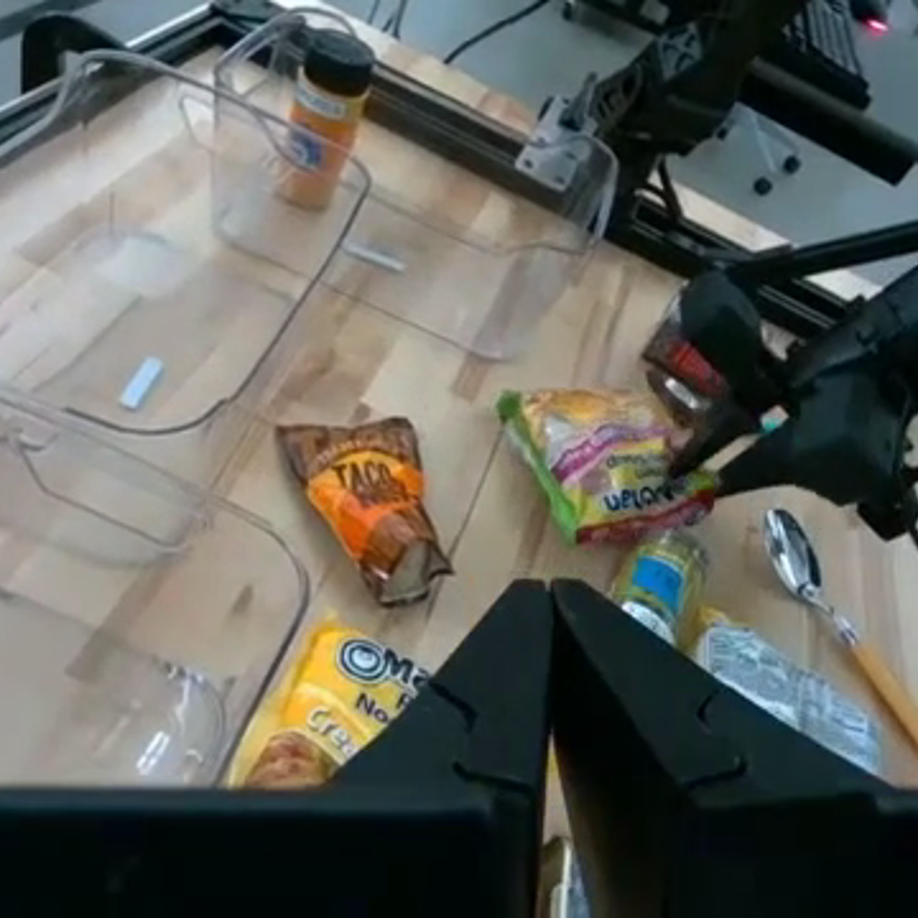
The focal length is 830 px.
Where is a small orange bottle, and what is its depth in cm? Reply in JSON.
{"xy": [335, 75], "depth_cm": 53.4}
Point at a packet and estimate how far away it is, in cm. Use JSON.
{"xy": [358, 467], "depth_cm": 44.9}
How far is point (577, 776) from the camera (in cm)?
8.7
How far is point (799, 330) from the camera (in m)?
0.742
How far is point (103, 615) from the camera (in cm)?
36.0
